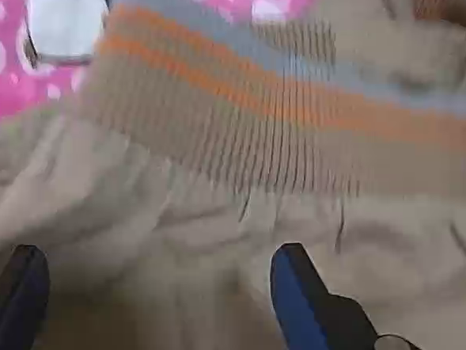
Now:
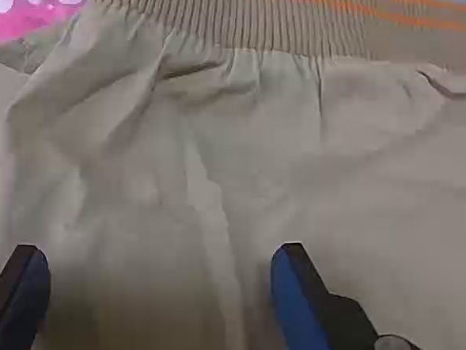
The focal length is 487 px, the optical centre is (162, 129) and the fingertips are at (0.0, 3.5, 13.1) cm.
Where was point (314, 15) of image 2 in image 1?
[339, 143]
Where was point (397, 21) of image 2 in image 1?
[421, 148]
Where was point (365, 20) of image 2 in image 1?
[391, 149]
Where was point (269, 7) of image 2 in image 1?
[292, 133]
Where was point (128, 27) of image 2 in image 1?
[131, 164]
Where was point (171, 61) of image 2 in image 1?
[172, 210]
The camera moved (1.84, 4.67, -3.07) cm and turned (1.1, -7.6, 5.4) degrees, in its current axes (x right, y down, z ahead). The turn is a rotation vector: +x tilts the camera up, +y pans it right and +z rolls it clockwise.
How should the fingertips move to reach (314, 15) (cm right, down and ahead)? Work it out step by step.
Match in image 1: (339, 143)
Lens distortion: large, but it has little effect on this depth
Without the rotation = (339, 143) rotated by (-1.1, 7.6, -5.4) degrees = (417, 133)
Disparity in y = 133 - 15 = 118 px
Pixels from centre = 133 - 129 = 4 px
Depth = (focal length × move down - pixels from centre × move ahead) / disparity = (487 × 4.67 - 4 × (-3.07)) / 118 = (2274.29 - (-12.28)) / 118 = 2286.57 / 118 = 19.4 cm
Right of the camera ≈ 6.4 cm
Down from the camera ≈ -4.8 cm
From the fingertips = (right, down, depth) - fingertips = (6.4, -4.8, 19.4) - (0.0, 3.5, 13.1) = (6.4, -8.3, 6.3) cm
If I closed now, would that point be between the fingertips? no
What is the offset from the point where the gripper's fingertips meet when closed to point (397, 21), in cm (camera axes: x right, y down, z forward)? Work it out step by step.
Match in image 1: (421, 148)
Lens distortion: too large to triangulate
Depth by eye ≈ 19.2 cm
Right of the camera ≈ 10.3 cm
Down from the camera ≈ -4.7 cm
From the fingertips = (right, down, depth) - fingertips = (10.3, -4.7, 19.2) - (0.0, 3.5, 13.1) = (10.3, -8.2, 6.1) cm
If I closed now, would that point be between the fingertips? no
